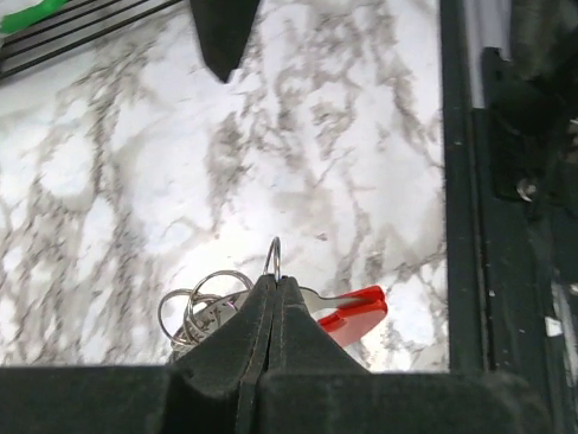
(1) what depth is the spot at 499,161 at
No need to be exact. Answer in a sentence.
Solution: From the viewpoint of this photo, the spot at 499,161 is 18 inches away.
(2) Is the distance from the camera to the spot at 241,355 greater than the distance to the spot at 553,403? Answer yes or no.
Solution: No.
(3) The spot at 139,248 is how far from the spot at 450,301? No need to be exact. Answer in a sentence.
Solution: The actual distance between the spot at 450,301 and the spot at 139,248 is close to 10 inches.
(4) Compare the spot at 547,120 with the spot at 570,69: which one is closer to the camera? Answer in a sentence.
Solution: Looking at the spot at 547,120 and the spot at 570,69, what sits nearer the lens is the spot at 570,69.
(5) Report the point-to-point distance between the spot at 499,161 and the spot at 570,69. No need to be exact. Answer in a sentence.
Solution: Taking depth into account, the spot at 499,161 and the spot at 570,69 are 4 inches apart.
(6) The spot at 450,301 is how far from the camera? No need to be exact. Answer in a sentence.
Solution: The camera sees the spot at 450,301 at a depth of 15 inches.
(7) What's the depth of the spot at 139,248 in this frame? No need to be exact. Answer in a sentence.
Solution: The spot at 139,248 has a depth from the camera of 15 inches.
